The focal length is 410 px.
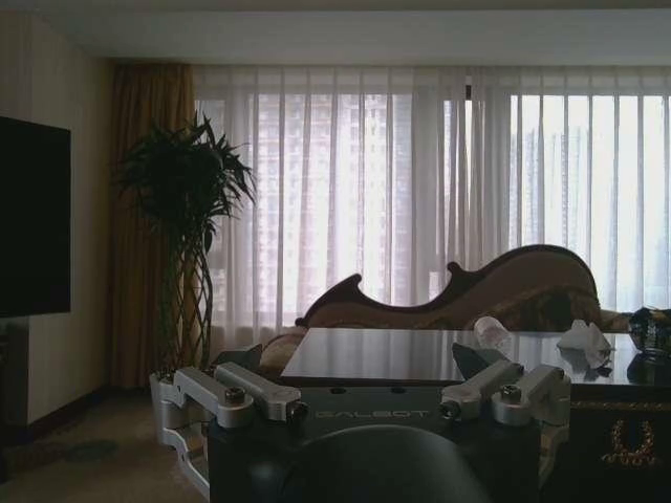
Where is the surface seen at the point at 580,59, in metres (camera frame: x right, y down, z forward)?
(1.585, -1.270, 2.636)

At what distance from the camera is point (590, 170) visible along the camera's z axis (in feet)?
9.438

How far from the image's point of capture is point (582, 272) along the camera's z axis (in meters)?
2.232

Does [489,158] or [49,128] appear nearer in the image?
[49,128]

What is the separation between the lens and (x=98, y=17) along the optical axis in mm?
2122

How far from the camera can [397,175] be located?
2904mm

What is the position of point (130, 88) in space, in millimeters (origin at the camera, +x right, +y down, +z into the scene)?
(-1385, -1132, 2776)

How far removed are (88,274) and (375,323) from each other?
6.052 feet

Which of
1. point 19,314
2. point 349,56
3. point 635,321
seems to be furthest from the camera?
point 349,56

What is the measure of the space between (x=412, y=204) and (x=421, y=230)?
189 millimetres

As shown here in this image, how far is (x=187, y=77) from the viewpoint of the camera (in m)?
2.817

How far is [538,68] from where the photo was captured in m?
2.894

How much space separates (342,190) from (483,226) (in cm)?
103.5

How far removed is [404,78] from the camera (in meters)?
2.895

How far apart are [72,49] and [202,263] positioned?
4.954ft

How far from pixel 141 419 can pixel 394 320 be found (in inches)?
64.33

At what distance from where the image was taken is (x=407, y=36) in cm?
231.3

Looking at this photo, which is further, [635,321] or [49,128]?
[49,128]

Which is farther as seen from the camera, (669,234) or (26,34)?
(669,234)

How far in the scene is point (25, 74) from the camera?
82.87 inches

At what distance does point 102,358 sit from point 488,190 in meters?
2.903

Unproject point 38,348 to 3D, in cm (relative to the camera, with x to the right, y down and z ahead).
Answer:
(-159.6, 50.1, 220.1)

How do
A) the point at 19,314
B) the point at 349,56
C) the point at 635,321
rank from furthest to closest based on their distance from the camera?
the point at 349,56, the point at 19,314, the point at 635,321
